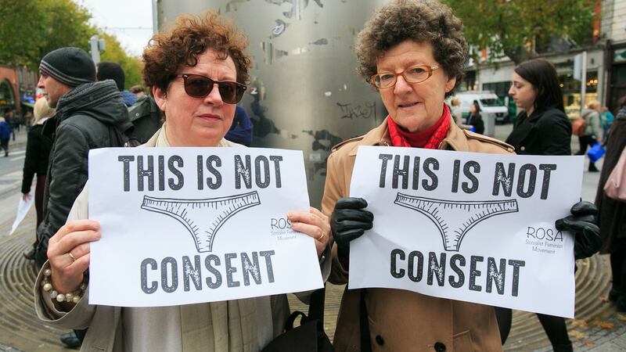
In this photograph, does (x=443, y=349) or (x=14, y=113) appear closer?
(x=443, y=349)

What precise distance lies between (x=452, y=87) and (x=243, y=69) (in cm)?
88

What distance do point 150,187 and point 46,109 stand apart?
439cm

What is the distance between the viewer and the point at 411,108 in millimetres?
1839

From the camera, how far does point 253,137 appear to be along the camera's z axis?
5148mm

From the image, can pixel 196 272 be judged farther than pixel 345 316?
No

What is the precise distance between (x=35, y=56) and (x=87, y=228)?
120 feet

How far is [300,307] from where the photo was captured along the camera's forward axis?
4332mm

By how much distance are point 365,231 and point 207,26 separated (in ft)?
3.18

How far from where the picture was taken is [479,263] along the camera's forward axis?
1.69 m

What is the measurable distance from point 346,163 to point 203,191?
602 mm

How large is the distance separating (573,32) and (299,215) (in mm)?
20883

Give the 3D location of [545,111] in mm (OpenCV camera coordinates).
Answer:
(1876, -522, 3852)

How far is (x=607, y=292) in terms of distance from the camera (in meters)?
4.55

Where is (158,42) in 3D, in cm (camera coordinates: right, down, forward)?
(-59, -51, 181)

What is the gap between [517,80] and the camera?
4.01 meters

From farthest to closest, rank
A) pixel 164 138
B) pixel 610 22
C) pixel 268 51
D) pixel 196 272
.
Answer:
pixel 610 22, pixel 268 51, pixel 164 138, pixel 196 272

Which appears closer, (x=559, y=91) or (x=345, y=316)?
(x=345, y=316)

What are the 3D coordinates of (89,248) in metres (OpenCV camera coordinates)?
(-0.69, 0.22, 1.48)

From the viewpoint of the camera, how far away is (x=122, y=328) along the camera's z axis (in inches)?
65.8

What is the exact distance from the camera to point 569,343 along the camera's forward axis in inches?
119

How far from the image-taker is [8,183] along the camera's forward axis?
12289 millimetres

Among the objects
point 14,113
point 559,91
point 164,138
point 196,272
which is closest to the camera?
point 196,272
